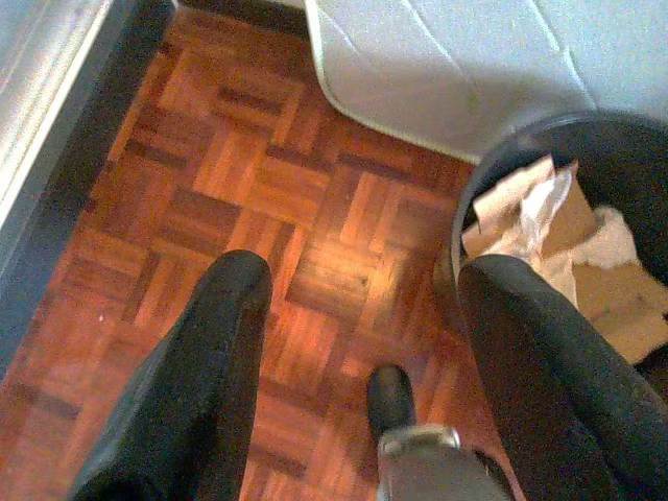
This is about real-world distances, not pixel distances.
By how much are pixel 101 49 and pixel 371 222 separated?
1.717ft

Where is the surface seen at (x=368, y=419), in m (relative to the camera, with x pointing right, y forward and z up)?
(0.045, 0.597, -0.234)

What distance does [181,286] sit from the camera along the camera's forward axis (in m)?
0.687

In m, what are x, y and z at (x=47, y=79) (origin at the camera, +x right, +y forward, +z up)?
(-0.452, 0.652, 0.271)

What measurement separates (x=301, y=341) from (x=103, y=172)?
1.487ft

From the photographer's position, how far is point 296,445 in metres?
0.635

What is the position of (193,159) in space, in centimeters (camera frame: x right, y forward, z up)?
(-24.8, 72.5, 16.2)

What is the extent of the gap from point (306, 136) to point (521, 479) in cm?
69.0

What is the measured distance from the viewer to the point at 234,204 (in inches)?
27.82

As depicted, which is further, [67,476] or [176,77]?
[176,77]

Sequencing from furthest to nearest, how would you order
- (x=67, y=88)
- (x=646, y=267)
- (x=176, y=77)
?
1. (x=176, y=77)
2. (x=67, y=88)
3. (x=646, y=267)

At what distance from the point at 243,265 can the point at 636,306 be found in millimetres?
524

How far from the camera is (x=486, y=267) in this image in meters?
0.095

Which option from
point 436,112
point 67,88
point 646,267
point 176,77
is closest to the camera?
point 646,267

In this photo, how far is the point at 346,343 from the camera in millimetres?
658

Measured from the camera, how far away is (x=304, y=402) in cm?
64.5

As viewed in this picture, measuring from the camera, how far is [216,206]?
2.323 feet

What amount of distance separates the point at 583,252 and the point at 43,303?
814mm

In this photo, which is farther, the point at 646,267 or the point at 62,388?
the point at 62,388

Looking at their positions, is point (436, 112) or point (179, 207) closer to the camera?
point (436, 112)

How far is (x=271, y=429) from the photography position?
2.103 feet

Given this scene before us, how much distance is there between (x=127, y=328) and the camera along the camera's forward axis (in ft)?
2.225
